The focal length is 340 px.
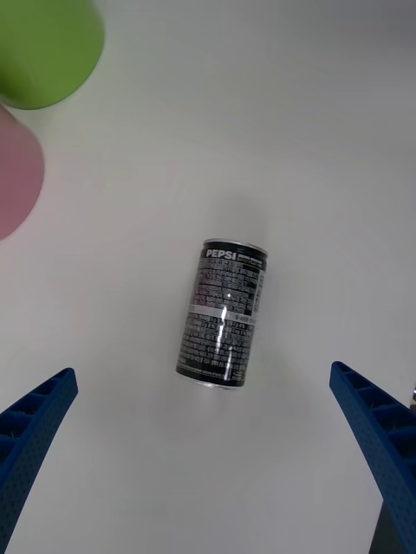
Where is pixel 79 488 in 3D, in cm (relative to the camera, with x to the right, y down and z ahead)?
(-11.0, 18.2, 29.2)

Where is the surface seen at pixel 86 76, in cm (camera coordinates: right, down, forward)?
(-13.0, -21.9, 36.4)

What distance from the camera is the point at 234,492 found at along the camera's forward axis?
0.855 ft

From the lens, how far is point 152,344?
0.975 ft

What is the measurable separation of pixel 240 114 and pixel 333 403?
0.263 meters

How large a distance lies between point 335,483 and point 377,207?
214 millimetres

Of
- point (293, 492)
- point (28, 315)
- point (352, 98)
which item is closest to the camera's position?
point (293, 492)

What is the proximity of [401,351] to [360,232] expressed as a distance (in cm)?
9.6

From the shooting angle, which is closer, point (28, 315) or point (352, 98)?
point (352, 98)

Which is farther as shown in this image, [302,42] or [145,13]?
[145,13]

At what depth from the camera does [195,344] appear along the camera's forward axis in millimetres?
243

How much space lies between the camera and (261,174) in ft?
0.984

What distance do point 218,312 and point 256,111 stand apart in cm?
19.5

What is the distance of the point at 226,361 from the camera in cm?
23.7

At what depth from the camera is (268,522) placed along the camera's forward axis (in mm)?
252

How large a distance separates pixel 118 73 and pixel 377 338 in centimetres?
36.1

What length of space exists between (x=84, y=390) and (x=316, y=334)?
0.687 ft

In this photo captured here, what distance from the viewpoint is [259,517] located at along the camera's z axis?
254 mm

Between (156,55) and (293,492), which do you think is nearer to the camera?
(293,492)

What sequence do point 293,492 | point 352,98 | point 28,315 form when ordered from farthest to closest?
point 28,315 > point 352,98 > point 293,492

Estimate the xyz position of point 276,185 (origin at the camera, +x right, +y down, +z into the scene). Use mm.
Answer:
(60, -81, 295)

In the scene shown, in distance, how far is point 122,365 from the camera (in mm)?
301

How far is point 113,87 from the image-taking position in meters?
0.357
